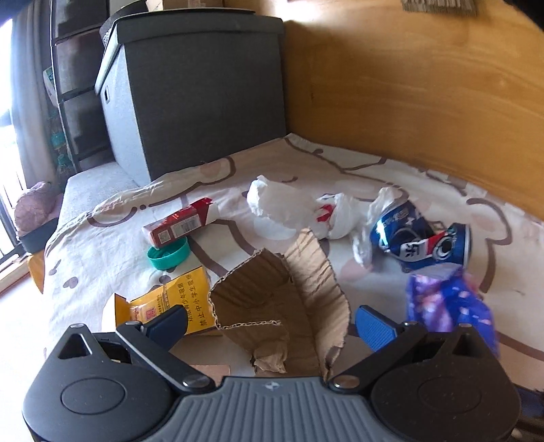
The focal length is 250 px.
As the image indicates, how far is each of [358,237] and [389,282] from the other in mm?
59

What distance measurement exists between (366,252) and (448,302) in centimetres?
11.2

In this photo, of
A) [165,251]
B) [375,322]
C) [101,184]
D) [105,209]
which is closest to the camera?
[375,322]

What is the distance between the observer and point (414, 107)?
1.115 feet

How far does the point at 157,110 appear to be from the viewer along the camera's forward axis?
0.366 m

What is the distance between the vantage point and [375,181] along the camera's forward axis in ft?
1.290

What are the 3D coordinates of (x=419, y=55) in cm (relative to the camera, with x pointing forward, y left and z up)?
(27.5, -24.5, 32.1)

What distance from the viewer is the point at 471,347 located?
6.8 cm

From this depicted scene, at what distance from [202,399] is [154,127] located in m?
0.453

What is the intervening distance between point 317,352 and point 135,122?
1.456 feet

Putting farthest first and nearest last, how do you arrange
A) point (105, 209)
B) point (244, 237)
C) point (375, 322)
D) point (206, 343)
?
point (105, 209) → point (244, 237) → point (206, 343) → point (375, 322)

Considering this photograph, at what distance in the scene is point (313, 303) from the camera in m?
0.171

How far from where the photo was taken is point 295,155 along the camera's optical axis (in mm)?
528

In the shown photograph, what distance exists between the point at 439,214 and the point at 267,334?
29.3cm

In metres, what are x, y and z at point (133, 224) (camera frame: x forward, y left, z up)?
(0.341, 0.208, 0.036)

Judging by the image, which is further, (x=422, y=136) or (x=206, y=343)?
(x=422, y=136)

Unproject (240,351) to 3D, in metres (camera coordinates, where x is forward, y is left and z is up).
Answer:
(0.173, 0.022, -0.075)

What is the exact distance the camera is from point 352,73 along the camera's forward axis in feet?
1.280

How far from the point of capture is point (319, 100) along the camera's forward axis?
0.479m

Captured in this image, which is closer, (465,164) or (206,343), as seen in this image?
(206,343)

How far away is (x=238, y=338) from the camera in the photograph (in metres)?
0.149

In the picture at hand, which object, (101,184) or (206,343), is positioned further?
(101,184)

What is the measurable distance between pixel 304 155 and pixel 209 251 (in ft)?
1.157
